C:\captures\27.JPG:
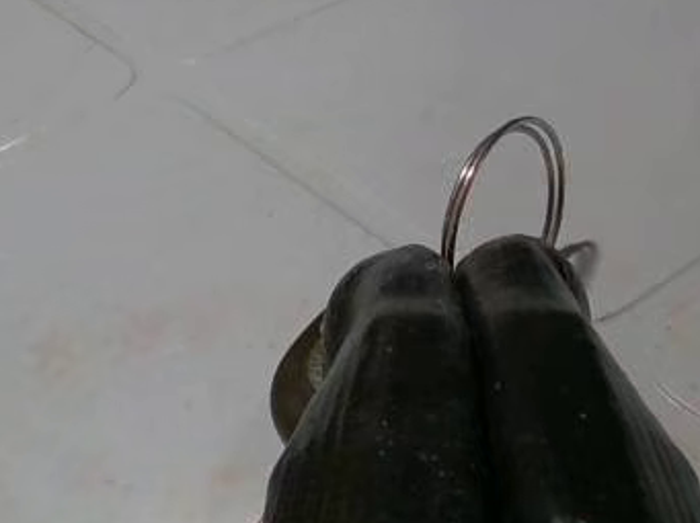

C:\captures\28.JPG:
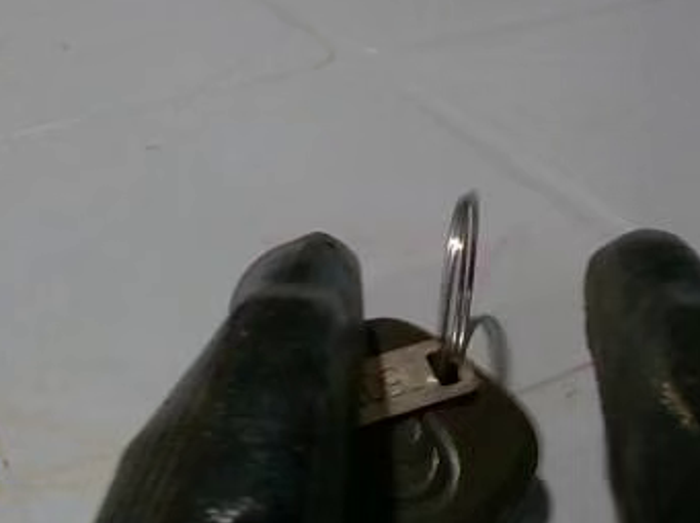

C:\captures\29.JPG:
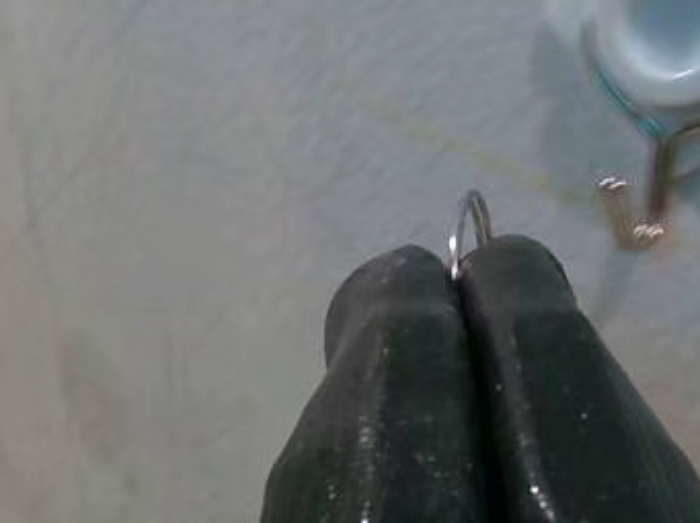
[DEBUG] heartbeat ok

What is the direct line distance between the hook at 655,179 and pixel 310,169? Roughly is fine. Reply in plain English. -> The distance is about 9 cm.
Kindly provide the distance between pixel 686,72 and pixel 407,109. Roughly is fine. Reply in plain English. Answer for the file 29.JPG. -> Roughly 6 cm in a straight line.
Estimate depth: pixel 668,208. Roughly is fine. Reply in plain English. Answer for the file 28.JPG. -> Close to 15 cm.
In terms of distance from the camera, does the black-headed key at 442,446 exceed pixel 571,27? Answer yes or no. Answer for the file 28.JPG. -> No.
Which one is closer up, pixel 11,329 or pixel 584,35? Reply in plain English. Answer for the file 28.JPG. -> That would be pixel 11,329.
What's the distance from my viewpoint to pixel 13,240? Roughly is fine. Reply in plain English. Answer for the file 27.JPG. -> It's about 15 cm away.
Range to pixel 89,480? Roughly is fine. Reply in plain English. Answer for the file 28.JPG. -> Looks like 11 cm.
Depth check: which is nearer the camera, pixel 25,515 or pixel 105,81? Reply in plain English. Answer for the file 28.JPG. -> The closer one is pixel 25,515.
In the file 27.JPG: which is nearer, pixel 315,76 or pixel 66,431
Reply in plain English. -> The closer one is pixel 66,431.
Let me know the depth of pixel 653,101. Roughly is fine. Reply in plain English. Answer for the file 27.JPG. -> Looks like 15 cm.
